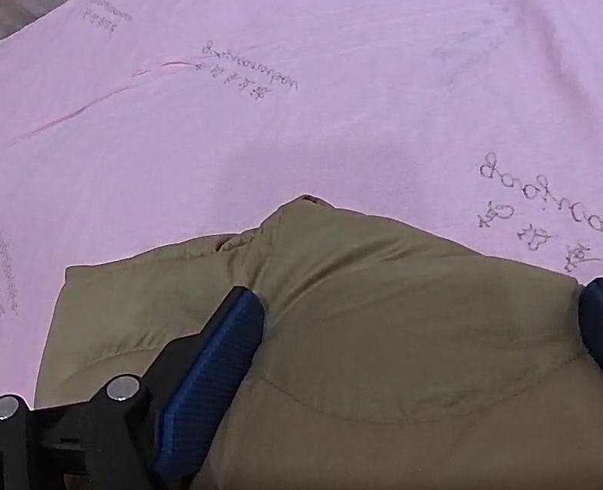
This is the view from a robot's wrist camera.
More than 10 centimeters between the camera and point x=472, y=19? yes
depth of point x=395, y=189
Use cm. about 19.5 centimeters
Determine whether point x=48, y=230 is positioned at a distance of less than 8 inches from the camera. no
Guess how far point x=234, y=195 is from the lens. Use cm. about 23.6 centimeters
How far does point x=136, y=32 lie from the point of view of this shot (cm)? about 37.7 centimeters
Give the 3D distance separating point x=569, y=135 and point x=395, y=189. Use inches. about 3.1 inches
